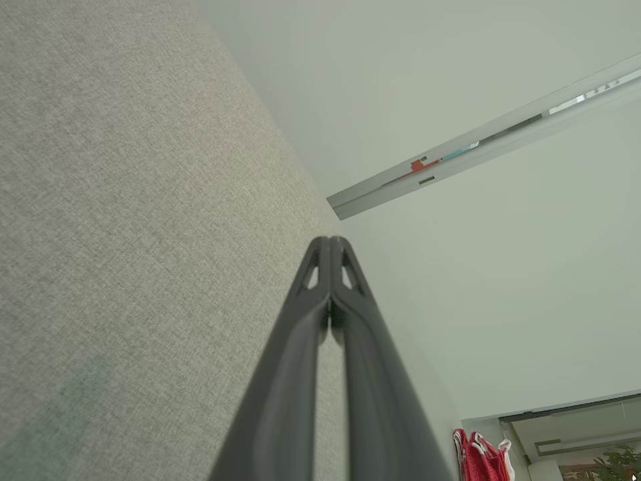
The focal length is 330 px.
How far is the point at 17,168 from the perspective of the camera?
136 mm

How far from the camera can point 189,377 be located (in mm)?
177

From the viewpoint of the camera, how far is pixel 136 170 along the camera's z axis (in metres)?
0.189

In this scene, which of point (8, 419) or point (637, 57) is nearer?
point (8, 419)

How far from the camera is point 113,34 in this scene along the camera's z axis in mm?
213

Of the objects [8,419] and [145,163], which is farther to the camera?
[145,163]

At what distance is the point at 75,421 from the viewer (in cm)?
12.9

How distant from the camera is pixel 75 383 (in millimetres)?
133

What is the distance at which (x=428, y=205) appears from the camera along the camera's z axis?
775mm

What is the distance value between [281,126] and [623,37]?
651 mm

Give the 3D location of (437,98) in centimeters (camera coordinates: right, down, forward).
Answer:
(23.3, -28.3, 63.8)

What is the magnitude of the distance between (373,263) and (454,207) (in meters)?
0.253

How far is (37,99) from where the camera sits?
0.153 meters

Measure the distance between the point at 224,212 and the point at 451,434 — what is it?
22.54 inches

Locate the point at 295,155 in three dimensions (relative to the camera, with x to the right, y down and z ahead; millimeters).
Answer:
(-32, -112, 420)

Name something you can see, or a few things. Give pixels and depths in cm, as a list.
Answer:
- garment [481, 458]: 52.3 cm

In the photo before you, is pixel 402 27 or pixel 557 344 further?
pixel 557 344

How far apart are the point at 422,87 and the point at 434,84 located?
0.071ft
